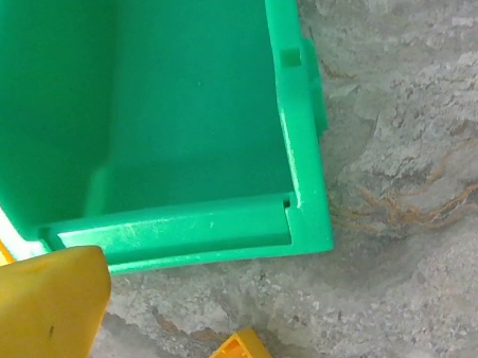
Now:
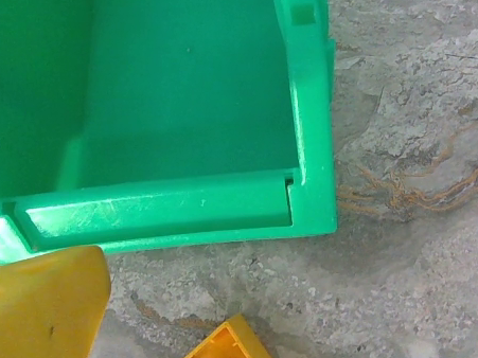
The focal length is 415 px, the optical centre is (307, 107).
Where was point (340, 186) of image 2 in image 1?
[341, 206]
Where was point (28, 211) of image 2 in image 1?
[59, 235]
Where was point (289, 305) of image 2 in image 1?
[295, 318]
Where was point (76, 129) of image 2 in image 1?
[101, 159]
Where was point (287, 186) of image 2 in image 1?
[285, 209]
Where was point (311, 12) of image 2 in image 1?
[297, 55]
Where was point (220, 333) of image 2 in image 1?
[231, 344]
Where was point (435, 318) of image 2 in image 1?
[431, 329]
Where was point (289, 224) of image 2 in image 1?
[289, 242]
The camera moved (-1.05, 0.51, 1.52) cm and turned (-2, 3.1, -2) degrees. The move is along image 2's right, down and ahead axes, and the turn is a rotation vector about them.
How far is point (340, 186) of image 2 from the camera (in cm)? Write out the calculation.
In image 1: (341, 206)
Lens distortion: small
With the camera's turn undone = (341, 206) rotated by (2, -3.1, 2) degrees = (315, 191)
Disparity in x = 315 - 340 = -25 px
Pixels from centre = 315 - 307 = 8 px
Depth = (focal length · move right - pixels from centre · move ahead) / disparity = (415 · (-1.05) - 8 · 1.52) / (-25) = (-435.75 - 12.16) / (-25) = -447.91 / (-25) = 17.9 cm
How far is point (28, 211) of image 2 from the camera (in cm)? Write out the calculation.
In image 1: (59, 235)
Lens distortion: small
With the camera's turn undone = (59, 235) rotated by (2, -3.1, 2) degrees = (26, 214)
Disparity in y = 214 - 211 = 3 px, too small to triangulate
Depth ≈ 13.4 cm
